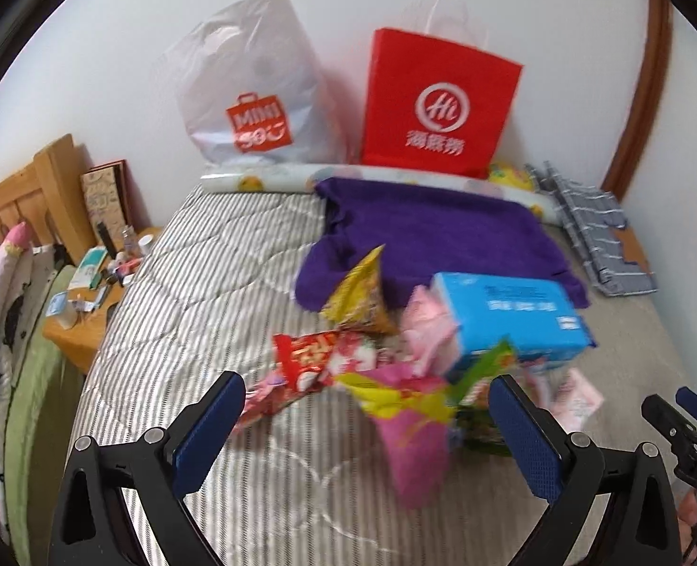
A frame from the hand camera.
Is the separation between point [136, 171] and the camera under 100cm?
yes
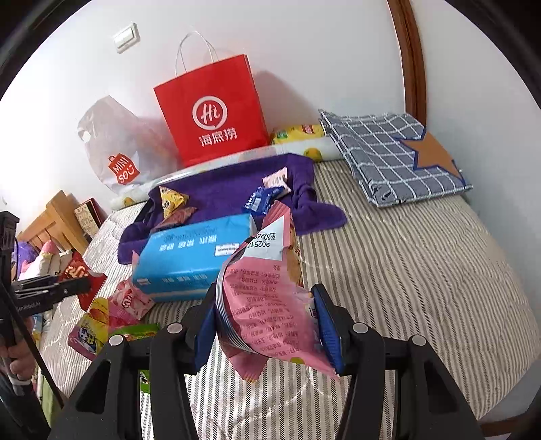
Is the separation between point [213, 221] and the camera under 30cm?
yes
